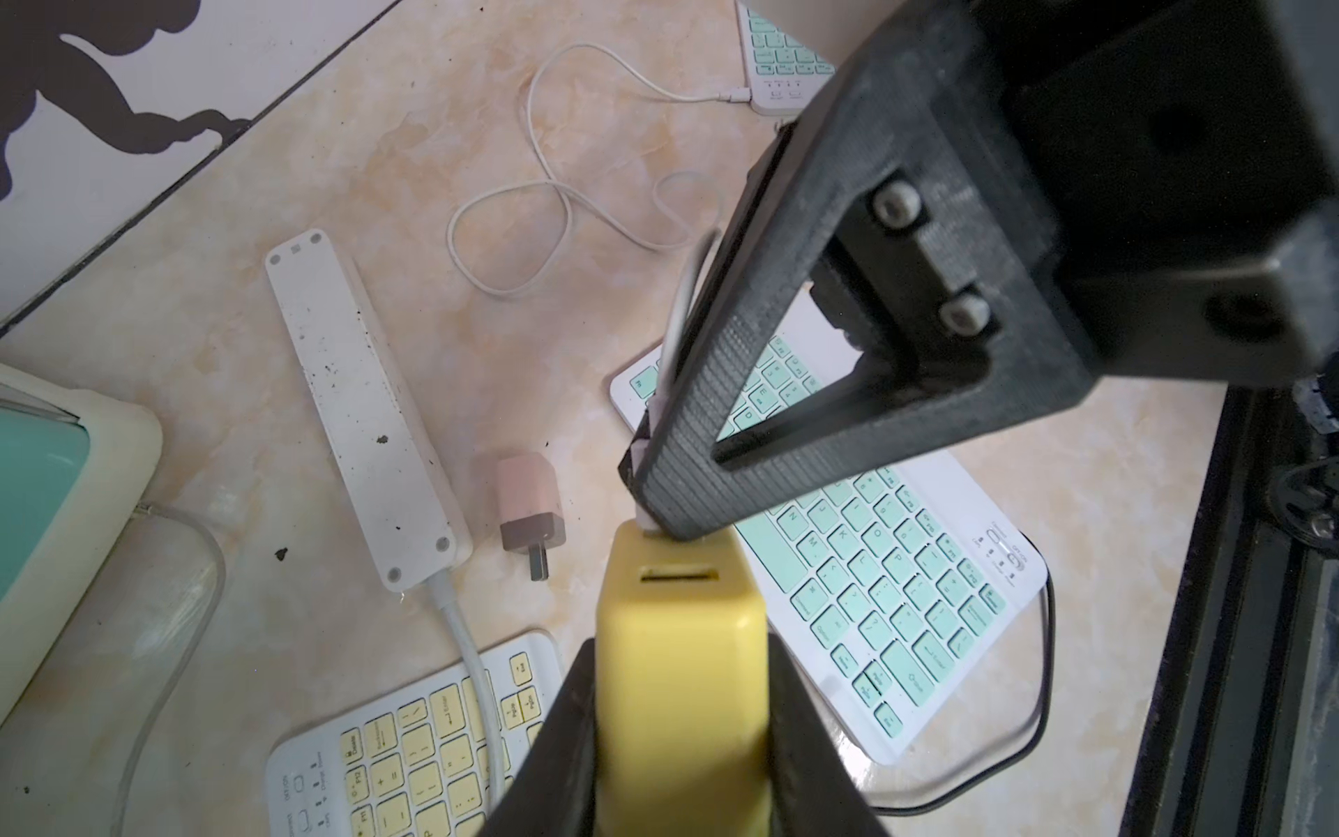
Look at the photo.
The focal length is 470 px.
Query: How wide does the hand have to open to take the pink charger @ <524, 507>? Round it. Spell it out.
Result: Three centimetres.
Query: Need the farther of the white power strip and the yellow USB charger @ <681, 723> from the camera.
Result: The white power strip.
Query: how long the white power strip in real life
Round it. Spell it out.
Result: Twenty-two centimetres.
Query: Quick one: depth of the pink charger @ <524, 507>? Round it. Spell it out.
Result: Twenty-four centimetres.
